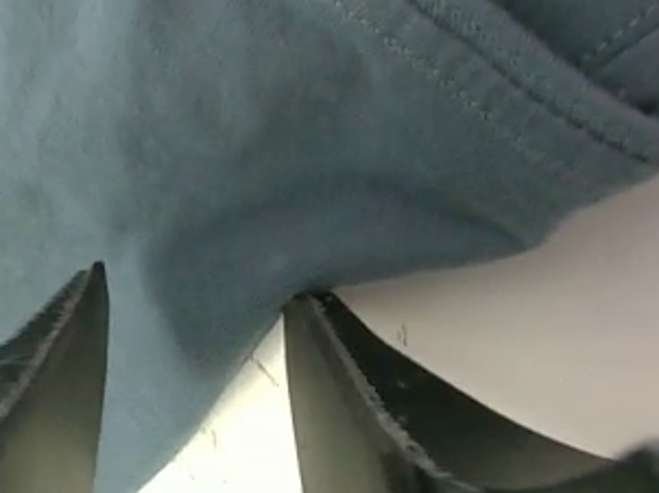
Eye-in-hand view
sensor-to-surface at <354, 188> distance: 129 mm
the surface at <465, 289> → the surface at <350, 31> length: 49 mm
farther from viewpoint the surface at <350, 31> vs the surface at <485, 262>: The surface at <485, 262>
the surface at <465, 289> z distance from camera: 143 mm
